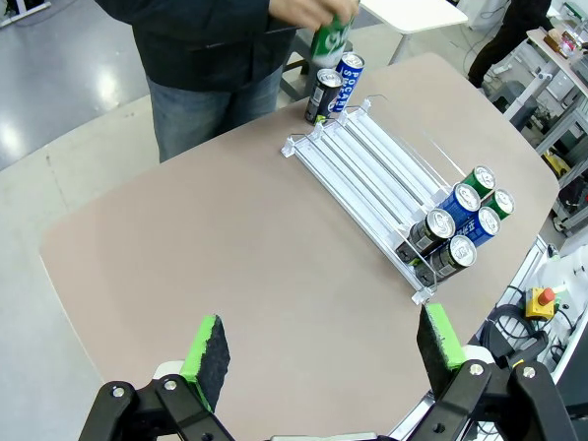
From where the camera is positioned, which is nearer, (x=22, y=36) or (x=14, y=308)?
(x=14, y=308)

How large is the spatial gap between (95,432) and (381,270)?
575 mm

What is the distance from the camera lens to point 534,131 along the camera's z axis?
2.492 m

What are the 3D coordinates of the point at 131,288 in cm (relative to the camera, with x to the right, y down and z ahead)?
(-24.6, 10.4, 49.8)

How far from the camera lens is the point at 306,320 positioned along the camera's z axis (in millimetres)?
539

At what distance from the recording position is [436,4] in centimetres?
126.5

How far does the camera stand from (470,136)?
0.842 m

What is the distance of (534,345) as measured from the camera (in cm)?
71.7

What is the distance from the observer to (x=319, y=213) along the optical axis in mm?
630

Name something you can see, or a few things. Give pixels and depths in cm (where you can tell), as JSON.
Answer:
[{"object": "held green can", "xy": [330, 37]}, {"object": "rack", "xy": [364, 159], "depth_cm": 70.3}]

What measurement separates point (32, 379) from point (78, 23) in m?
2.321

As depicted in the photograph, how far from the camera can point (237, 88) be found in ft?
2.251

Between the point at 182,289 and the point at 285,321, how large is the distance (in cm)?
16.3

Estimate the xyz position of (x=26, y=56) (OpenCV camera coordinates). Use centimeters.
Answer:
(-181.2, -110.5, 173.4)

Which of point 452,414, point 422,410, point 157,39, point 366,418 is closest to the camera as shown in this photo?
point 452,414

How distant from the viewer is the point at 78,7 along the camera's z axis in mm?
2058

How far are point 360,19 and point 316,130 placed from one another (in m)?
2.474

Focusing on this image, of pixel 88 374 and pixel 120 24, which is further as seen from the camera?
pixel 120 24
